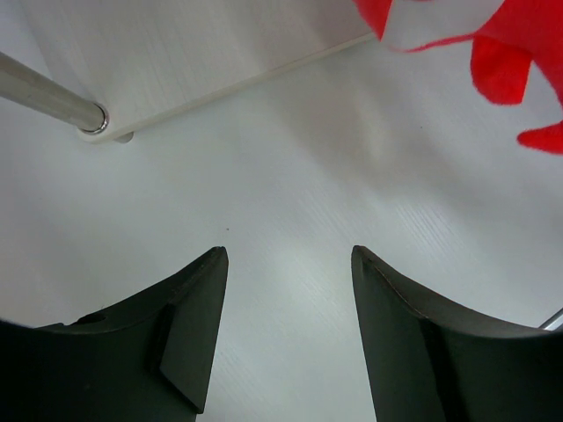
Operator: How close are the fingertips to the shelf leg, distance-wise?
Robot: 21.1 cm from the fingertips.
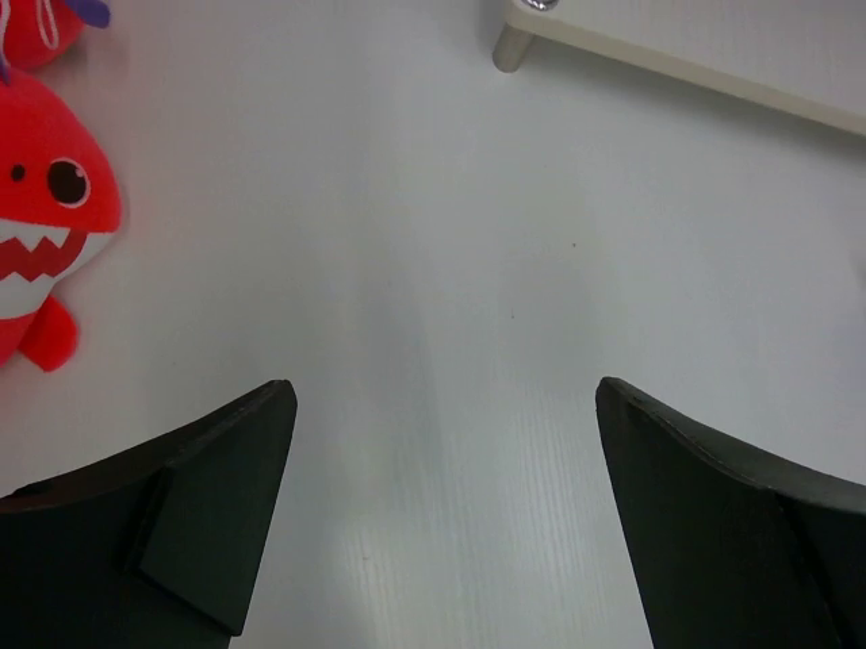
Operator: How close are the fingertips to the red shark at x=41, y=217, distance-wise?
Robot: 22.1 cm from the fingertips.
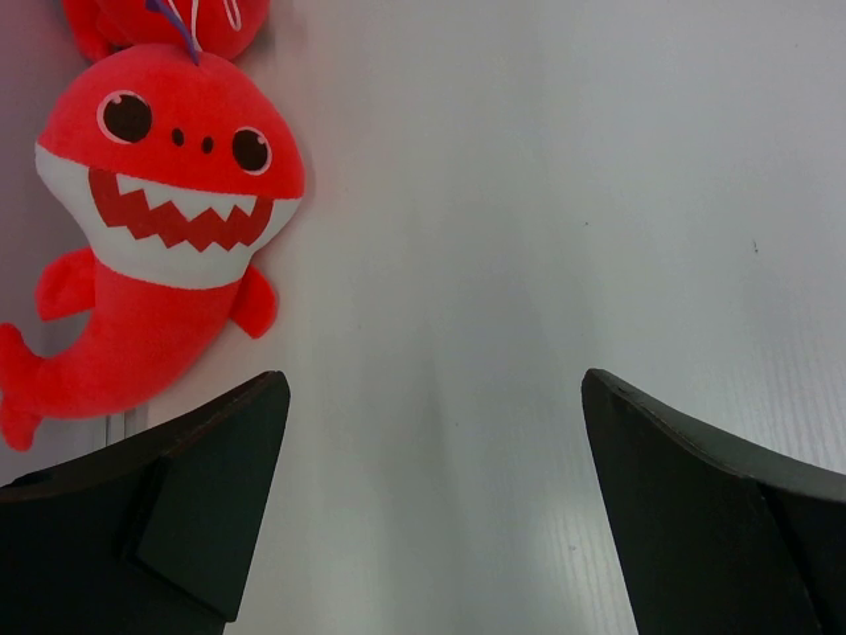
Operator: How close are the fingertips to the red shark at x=159, y=225, distance-wise?
Robot: 16.7 cm from the fingertips.
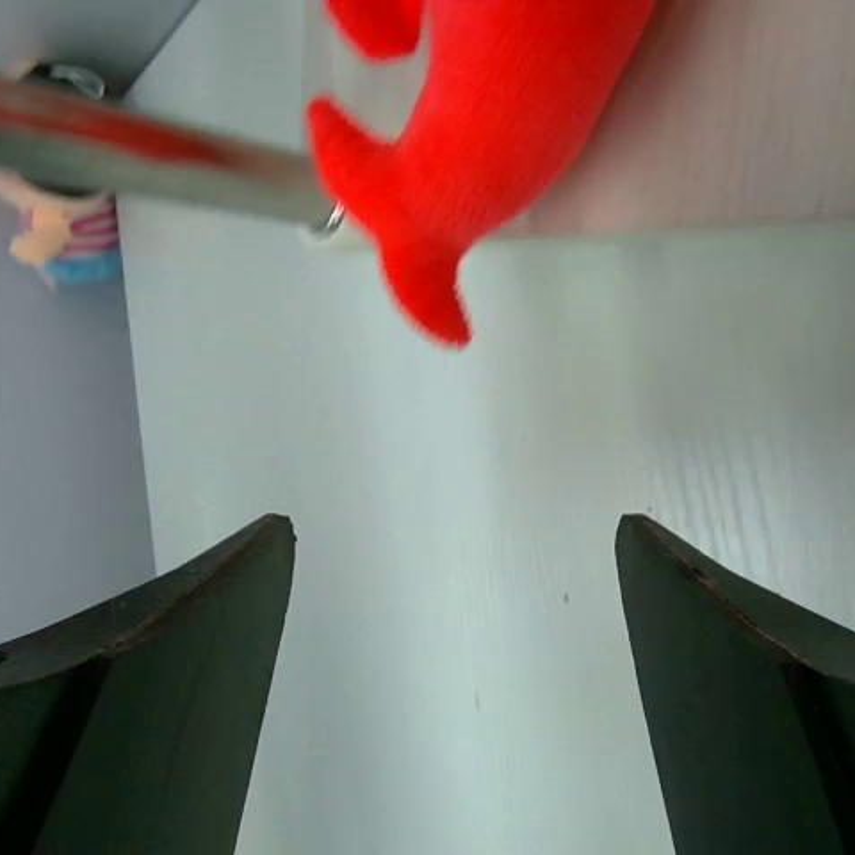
Operator: How close are the fingertips to the shark at x=472, y=125, distance-wise?
Robot: 8.5 cm from the fingertips.
